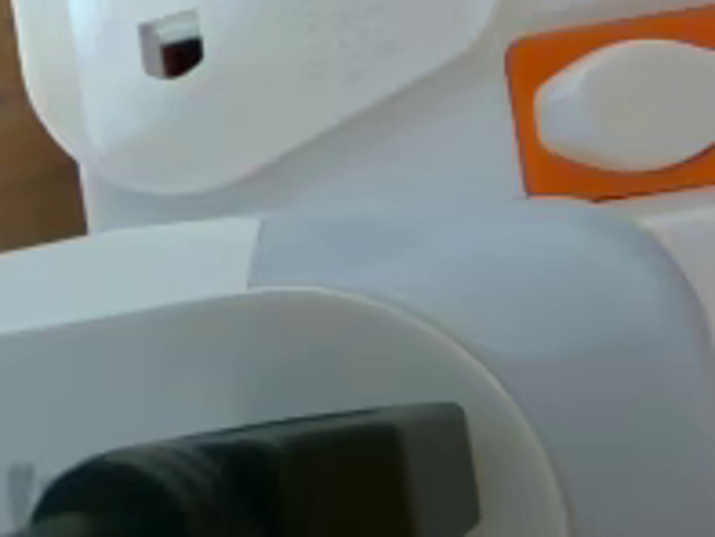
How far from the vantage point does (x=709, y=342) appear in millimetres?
88

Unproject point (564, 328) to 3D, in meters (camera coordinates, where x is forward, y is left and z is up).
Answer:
(0.084, -0.013, -0.004)

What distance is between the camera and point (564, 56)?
11.4cm

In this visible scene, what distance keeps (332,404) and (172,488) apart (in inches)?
1.37

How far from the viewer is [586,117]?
114mm

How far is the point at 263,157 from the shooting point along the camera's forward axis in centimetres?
11.5

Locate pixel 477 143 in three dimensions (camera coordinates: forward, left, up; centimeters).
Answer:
(11.4, -1.0, 1.1)

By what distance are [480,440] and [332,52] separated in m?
0.05

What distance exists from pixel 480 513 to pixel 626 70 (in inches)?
1.99

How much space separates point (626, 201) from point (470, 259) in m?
0.03

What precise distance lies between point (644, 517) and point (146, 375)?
0.03 m

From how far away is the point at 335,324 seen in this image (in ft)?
0.27

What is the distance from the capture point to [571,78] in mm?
114

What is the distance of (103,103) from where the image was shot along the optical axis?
118mm

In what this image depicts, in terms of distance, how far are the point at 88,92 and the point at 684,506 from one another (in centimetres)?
6.8

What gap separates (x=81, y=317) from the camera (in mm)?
87

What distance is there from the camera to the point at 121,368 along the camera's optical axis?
8.5 centimetres

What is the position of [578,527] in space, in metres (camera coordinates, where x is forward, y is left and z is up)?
(0.080, -0.013, -0.017)
